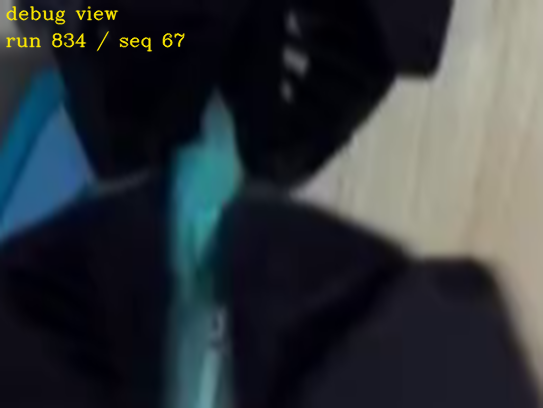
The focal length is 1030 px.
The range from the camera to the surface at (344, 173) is 12.6 inches.
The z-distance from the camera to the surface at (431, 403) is 4.9 inches.
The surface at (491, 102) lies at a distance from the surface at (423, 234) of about 1.9 inches.
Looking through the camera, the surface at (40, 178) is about 10.3 inches away.
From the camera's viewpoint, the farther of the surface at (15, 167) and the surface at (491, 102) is the surface at (491, 102).
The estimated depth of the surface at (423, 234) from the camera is 13.1 inches.
